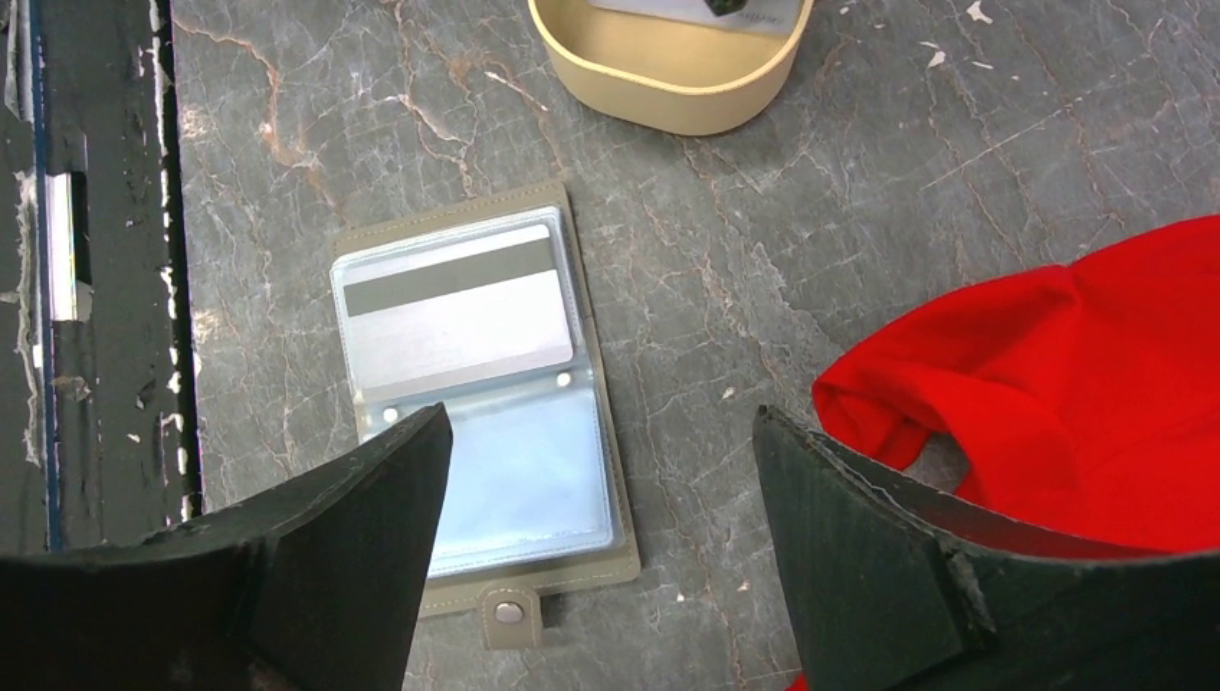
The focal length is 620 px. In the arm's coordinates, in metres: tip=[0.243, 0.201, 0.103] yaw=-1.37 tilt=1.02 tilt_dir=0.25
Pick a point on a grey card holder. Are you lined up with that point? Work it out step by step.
Grey card holder: at (468, 331)
Spot straight below the gripper: (623, 423)
Error right in the image ≈ -0.058 m
Error up in the image ≈ 0.034 m
Image right, in the arm's axes = (cos(yaw), sin(yaw)) = (cos(-1.37), sin(-1.37)) = (0.199, -0.980)
Image up, in the arm's axes = (-sin(yaw), cos(yaw)) = (0.980, 0.199)
Move = error right * image right + error up * image up = -0.058 * (0.199, -0.980) + 0.034 * (0.980, 0.199) = (0.022, 0.064) m
Goal = tip + move = (0.243, 0.201) + (0.022, 0.064) = (0.265, 0.265) m
Length of the move = sqrt(0.022^2 + 0.064^2) = 0.068 m
Lined up (within 0.02 m)? 0.068 >= 0.02, so no
